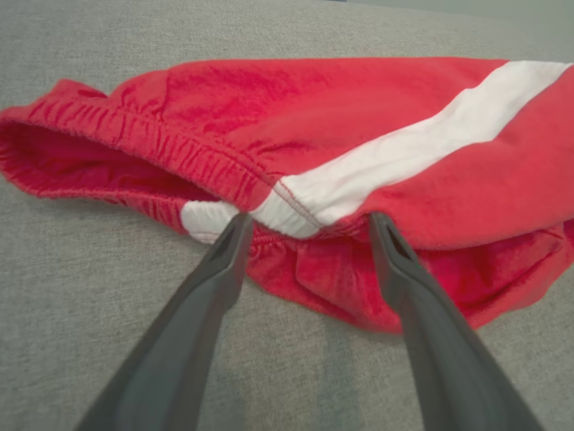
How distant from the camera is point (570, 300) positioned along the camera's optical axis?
159mm

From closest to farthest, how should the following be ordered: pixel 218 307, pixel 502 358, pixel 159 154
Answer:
pixel 218 307
pixel 159 154
pixel 502 358

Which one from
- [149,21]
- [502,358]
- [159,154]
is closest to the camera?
[159,154]

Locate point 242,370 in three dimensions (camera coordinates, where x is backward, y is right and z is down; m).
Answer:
(-0.117, -0.017, 0.061)

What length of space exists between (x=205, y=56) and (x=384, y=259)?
184 mm

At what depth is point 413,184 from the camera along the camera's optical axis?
0.357ft

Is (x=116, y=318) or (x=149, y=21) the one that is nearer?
(x=116, y=318)

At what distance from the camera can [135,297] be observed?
0.121 metres

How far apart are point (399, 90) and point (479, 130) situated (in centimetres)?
4.5

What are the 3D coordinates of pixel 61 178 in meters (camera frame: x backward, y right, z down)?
(-0.123, -0.094, -0.015)

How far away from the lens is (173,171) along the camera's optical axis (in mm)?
111

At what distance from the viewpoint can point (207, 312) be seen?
72 mm

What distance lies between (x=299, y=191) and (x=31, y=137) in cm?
10.7

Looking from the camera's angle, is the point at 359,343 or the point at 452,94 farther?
the point at 452,94

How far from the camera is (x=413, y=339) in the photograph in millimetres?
70

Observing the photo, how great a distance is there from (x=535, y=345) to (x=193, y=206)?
0.183m

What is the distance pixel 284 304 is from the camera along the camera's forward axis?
130 mm

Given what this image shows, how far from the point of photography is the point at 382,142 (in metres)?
0.123

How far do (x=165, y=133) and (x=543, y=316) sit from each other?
8.29 inches

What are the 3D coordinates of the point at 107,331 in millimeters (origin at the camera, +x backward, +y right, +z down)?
(-115, -69, 44)

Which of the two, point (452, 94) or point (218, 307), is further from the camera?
point (452, 94)

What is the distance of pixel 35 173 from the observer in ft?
0.393

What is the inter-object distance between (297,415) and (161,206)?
3.84 inches
